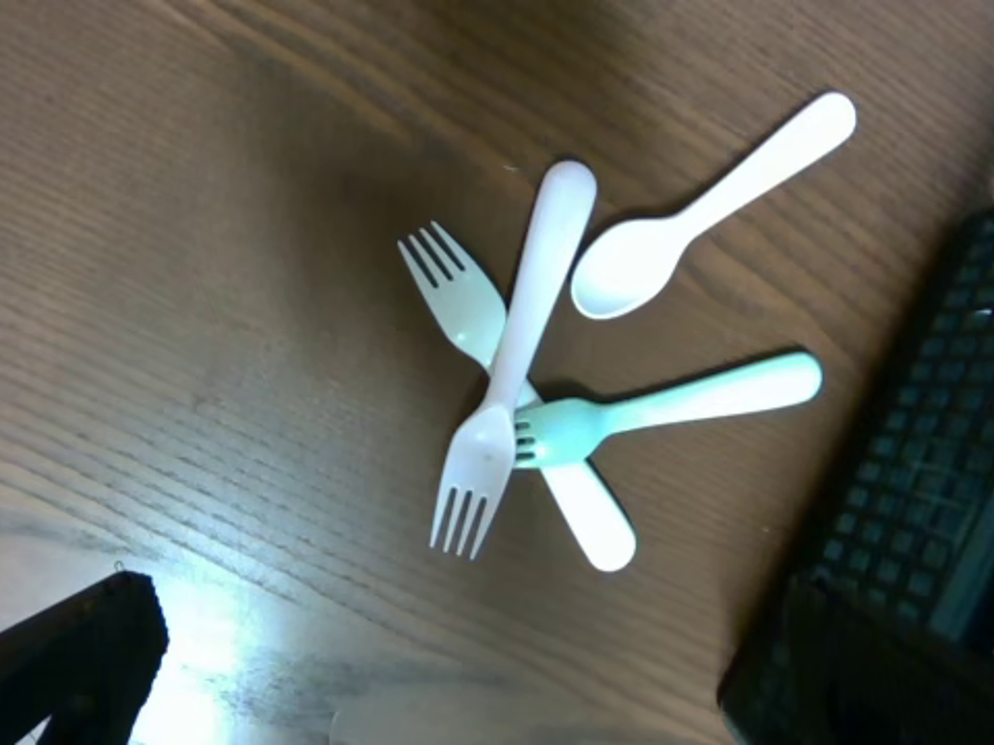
For the next grasp on the mint-green plastic fork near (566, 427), shift left or shift right?
Right
The dark basket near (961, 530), left of the hand or right of it?
Right
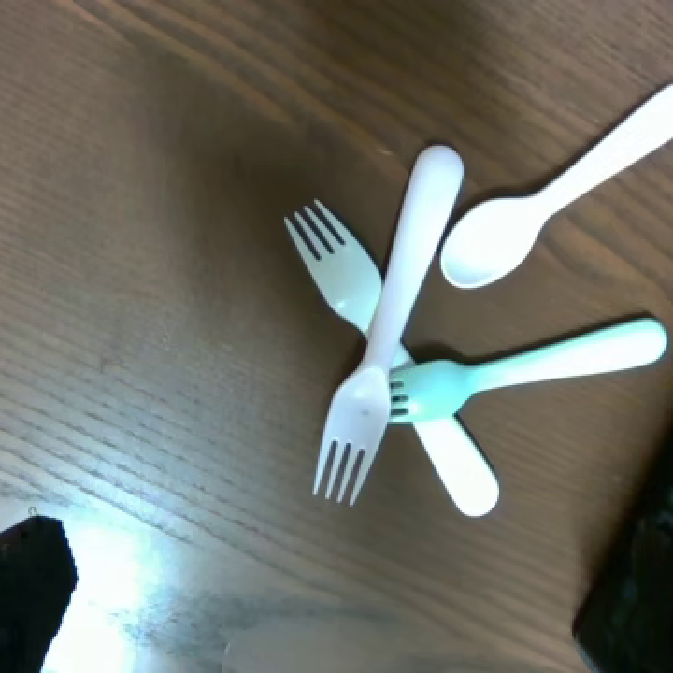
For the next grasp on the mint-green plastic fork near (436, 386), shift left or shift right?
Right
